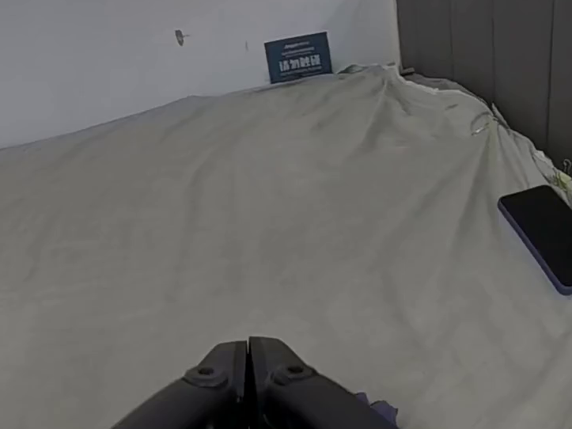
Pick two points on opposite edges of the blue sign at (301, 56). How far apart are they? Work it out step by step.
Actual size ≈ 17.5 cm
Edge pixels: (267, 62), (329, 52)
Apparent size = sqrt((329 - 267)^2 + (62 - 52)^2) = 63 px
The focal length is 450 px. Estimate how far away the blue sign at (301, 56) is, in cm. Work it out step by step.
Depth = focal length * actual size / apparent size = 450 * 17.5 / 63 = 125.0 cm
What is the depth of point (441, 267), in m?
0.43
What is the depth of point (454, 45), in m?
0.81
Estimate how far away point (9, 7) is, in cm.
108.3
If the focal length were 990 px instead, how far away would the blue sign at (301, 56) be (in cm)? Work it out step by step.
Depth = focal length * actual size / apparent size = 990 * 17.5 / 63 = 275.0 cm
